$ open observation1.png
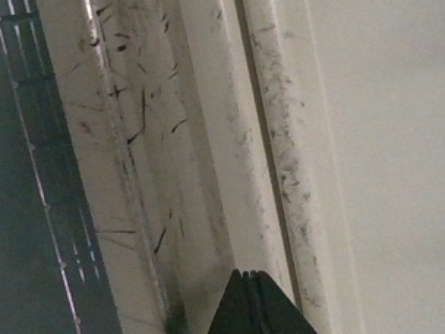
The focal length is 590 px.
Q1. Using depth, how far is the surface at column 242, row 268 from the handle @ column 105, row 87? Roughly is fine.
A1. approx. 5 centimetres

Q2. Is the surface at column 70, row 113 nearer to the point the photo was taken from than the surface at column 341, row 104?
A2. yes

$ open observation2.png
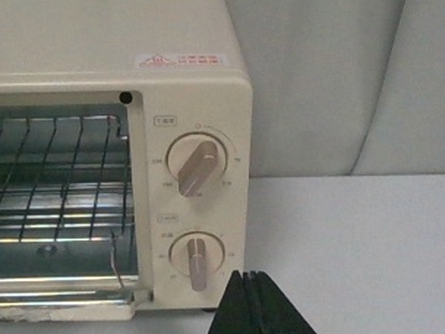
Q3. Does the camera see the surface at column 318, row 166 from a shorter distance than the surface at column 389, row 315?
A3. no

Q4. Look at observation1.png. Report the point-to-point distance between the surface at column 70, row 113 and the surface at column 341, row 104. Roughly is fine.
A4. approx. 6 centimetres

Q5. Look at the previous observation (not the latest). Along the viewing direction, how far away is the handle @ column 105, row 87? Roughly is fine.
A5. approx. 8 centimetres

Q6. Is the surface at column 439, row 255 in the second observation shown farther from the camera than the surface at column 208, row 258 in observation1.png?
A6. yes

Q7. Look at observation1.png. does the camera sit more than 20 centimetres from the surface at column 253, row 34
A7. no

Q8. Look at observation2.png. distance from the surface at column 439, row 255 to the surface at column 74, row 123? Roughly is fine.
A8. approx. 35 centimetres

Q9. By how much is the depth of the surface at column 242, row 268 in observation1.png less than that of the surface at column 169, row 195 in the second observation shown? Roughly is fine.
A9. 25 centimetres

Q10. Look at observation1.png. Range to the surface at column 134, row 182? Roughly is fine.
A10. approx. 9 centimetres

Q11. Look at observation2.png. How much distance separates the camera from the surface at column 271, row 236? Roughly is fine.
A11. approx. 54 centimetres

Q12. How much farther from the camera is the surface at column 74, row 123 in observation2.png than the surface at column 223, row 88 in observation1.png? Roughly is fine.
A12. 44 centimetres

